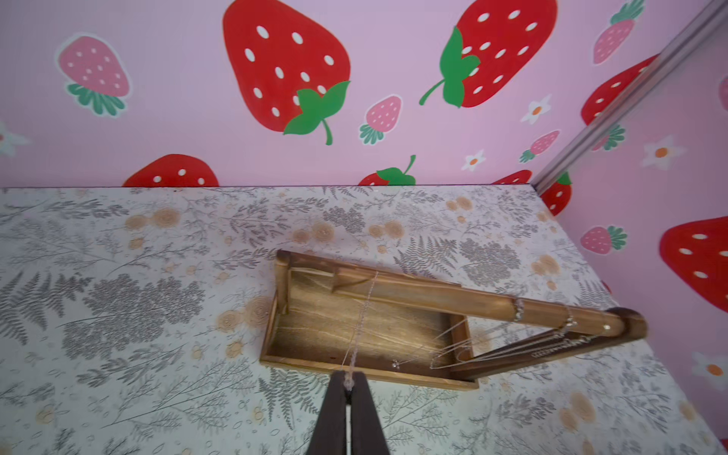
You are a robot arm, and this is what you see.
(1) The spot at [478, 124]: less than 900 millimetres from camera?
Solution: Yes
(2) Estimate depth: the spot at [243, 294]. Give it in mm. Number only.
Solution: 389
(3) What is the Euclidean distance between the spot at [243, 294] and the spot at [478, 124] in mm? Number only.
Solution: 551
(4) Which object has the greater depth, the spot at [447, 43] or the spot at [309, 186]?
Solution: spot at [309, 186]
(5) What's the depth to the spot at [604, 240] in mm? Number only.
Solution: 614
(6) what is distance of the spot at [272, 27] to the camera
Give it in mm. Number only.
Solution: 326
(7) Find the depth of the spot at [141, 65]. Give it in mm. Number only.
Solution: 319
